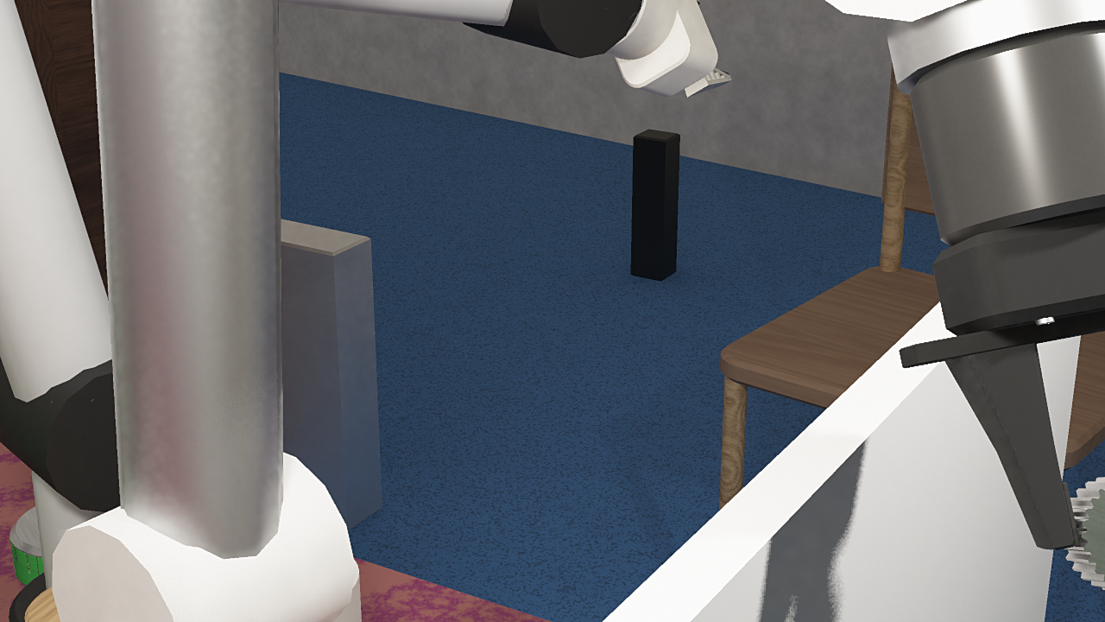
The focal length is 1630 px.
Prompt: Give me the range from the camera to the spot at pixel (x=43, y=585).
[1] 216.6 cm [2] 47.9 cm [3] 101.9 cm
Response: 3

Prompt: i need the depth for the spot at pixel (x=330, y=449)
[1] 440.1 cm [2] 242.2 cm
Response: 2

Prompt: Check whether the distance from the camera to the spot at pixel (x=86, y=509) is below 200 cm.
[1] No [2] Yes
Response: 2

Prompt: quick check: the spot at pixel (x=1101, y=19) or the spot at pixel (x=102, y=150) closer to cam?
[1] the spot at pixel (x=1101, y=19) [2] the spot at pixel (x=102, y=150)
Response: 1

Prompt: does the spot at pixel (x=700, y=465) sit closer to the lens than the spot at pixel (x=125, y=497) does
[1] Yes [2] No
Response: 2

